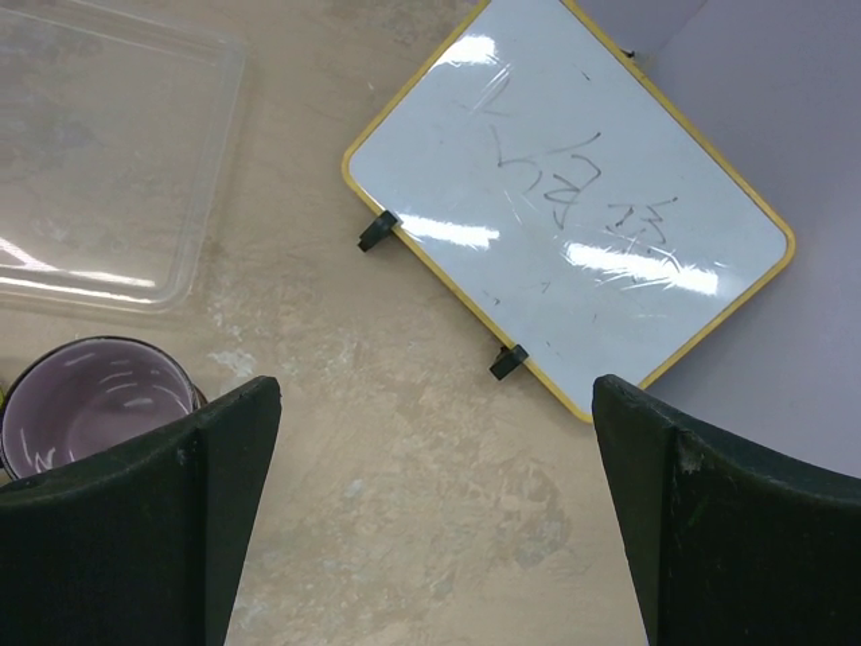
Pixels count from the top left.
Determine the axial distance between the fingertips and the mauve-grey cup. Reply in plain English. Only counting the approach direction, the mauve-grey cup is forward of the fingertip plane by 9.0 centimeters.
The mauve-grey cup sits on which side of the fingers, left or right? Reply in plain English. To center on the mauve-grey cup, the arm must translate left.
